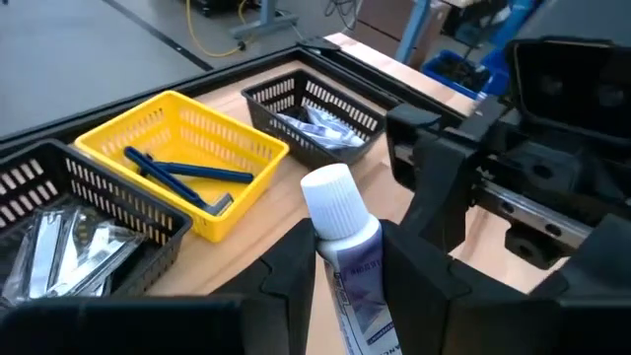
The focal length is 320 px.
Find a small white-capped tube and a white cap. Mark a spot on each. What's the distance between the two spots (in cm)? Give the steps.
Small white-capped tube: pixel (347, 250), depth ≈ 9.0 cm
White cap: pixel (330, 192), depth ≈ 9.0 cm
Gap in the image plane ≈ 1.7 cm
Depth gap = 9.0 - 9.0 = 0.0 cm
Straight-line distance = √(gap in the image plane² + depth gap²) = √(1.7² + 0.0²) = 1.7 cm
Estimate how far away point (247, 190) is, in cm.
26.5
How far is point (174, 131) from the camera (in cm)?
35.5
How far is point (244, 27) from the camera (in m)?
2.511
